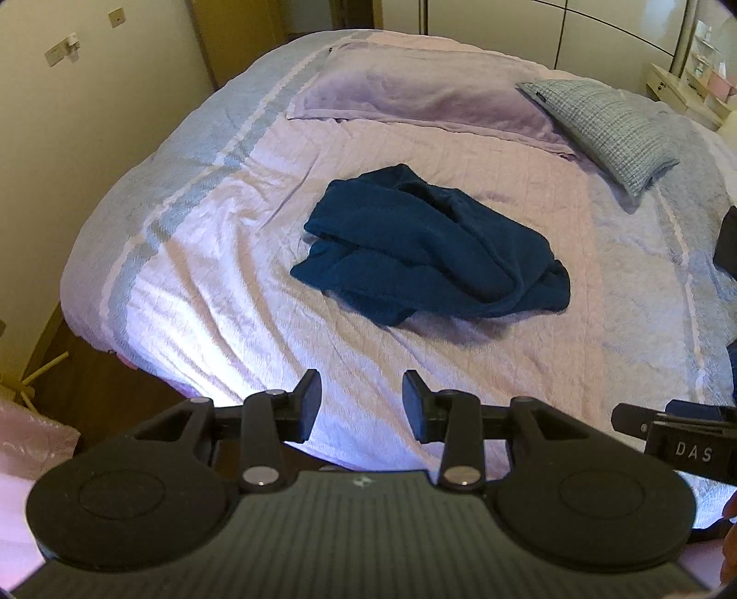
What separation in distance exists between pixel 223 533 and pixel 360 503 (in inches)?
0.99

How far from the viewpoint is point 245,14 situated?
1470mm

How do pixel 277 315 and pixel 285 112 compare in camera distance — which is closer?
pixel 277 315

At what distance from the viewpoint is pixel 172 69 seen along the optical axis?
1.343 m

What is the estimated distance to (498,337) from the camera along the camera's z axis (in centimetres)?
45.4

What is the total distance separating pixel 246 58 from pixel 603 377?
228.9 cm

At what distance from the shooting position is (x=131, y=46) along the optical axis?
3.420ft

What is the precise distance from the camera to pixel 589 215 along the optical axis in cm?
58.8

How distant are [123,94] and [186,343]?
1515 mm

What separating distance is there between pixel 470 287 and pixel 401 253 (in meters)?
0.115

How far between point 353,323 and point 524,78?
0.787m

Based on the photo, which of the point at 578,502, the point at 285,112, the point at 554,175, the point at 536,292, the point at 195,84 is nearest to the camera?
the point at 578,502

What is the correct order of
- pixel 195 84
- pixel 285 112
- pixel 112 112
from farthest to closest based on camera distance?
pixel 195 84 → pixel 112 112 → pixel 285 112

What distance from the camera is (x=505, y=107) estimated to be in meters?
0.684

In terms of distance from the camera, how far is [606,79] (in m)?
1.369

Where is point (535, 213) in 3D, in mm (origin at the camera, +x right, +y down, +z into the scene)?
(332, -159, 590)

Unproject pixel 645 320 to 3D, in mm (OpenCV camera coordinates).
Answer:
(472, 39, 434)

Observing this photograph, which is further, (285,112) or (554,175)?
(285,112)

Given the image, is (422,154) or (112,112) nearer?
(422,154)

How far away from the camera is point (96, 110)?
1.057m

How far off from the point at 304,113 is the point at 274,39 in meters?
1.679

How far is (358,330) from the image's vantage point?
467 mm

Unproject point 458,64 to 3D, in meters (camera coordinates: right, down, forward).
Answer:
(0.260, -0.622, 0.755)
